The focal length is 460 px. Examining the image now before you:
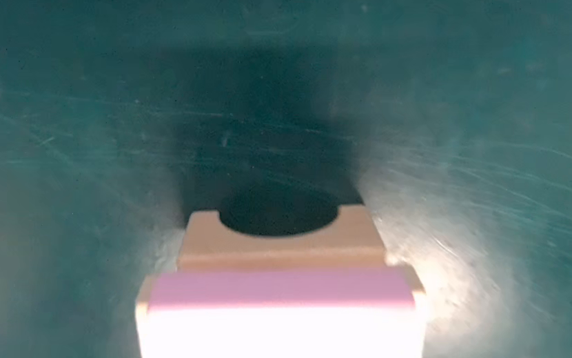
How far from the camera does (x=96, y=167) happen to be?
0.147 metres

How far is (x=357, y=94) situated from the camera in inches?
5.62

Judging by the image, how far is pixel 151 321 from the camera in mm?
105

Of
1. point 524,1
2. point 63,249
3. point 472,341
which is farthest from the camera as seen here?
point 472,341

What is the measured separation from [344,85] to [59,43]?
0.276 feet

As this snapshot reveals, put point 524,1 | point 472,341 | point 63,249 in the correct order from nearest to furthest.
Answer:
point 524,1
point 63,249
point 472,341

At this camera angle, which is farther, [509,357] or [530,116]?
[509,357]

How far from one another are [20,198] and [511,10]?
0.161 m

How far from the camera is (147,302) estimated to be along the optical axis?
0.108m

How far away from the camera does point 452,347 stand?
0.180 meters

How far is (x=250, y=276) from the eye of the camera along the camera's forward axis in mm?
112

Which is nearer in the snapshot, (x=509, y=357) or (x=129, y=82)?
(x=129, y=82)

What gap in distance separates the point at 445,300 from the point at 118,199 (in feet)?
0.399

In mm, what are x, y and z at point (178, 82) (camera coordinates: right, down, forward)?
(-33, -27, 139)

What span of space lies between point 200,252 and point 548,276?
0.128m

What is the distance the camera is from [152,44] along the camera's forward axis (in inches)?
5.30

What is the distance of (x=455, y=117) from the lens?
0.483ft

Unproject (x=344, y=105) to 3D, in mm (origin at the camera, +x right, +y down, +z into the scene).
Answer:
(18, -21, 144)

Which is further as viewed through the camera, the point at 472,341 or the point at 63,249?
the point at 472,341

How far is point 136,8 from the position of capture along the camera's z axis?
0.430 ft

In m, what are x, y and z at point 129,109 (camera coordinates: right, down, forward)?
(-0.048, -0.019, 0.141)

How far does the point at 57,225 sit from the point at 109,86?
0.049 m

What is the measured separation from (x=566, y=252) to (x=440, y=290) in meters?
0.046
